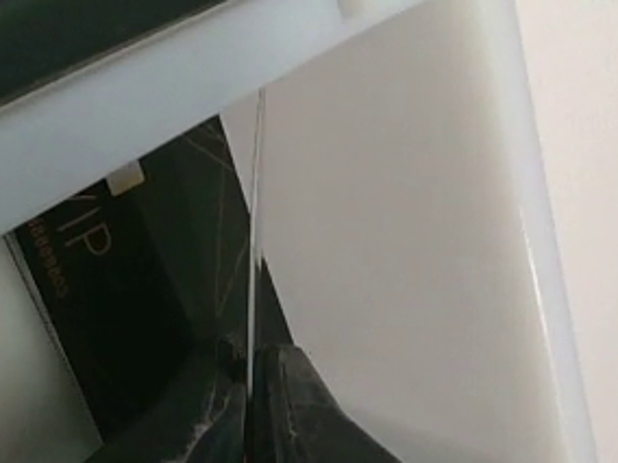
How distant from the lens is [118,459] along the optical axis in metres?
0.087

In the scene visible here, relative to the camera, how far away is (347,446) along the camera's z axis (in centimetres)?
9.3

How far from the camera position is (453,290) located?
162 mm

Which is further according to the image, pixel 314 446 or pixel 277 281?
pixel 277 281

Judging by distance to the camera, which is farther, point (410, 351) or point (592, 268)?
point (592, 268)

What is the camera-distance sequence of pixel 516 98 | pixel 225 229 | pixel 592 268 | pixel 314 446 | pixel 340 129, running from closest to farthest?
pixel 314 446
pixel 516 98
pixel 340 129
pixel 225 229
pixel 592 268

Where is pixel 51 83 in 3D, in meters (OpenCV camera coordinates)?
(-0.027, -0.016, 0.089)

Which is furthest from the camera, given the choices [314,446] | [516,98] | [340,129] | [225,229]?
[225,229]

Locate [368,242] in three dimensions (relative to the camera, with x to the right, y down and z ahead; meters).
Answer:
(0.012, 0.002, 0.171)

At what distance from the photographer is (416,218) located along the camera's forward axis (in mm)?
159

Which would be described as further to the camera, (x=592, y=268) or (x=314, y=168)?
(x=592, y=268)

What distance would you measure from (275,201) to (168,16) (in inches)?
3.68

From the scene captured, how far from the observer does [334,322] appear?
0.636 ft

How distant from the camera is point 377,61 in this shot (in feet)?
0.479

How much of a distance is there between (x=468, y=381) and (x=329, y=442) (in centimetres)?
8.5

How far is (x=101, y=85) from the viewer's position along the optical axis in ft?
0.298

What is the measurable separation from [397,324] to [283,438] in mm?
86

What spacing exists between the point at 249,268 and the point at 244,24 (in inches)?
4.04

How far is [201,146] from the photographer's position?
186 millimetres

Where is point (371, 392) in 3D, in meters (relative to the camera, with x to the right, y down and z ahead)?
(0.014, 0.037, 0.198)

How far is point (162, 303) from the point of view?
0.184m

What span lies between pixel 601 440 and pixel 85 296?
24.8 centimetres

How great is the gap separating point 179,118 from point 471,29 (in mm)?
55
